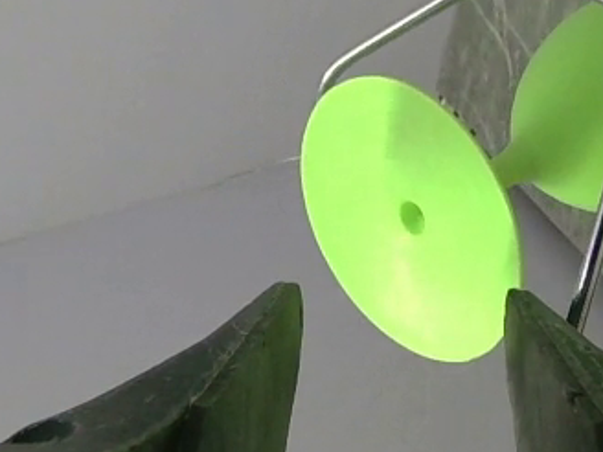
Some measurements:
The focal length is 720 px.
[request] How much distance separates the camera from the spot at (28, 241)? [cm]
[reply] 60.0 cm
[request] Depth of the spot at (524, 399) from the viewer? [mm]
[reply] 116 mm
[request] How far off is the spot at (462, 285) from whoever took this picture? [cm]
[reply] 17.0 cm
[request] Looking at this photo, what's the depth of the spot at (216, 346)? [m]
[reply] 0.110 m
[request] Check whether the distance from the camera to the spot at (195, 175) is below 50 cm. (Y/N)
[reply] N
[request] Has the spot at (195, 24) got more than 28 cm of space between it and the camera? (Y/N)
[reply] Y
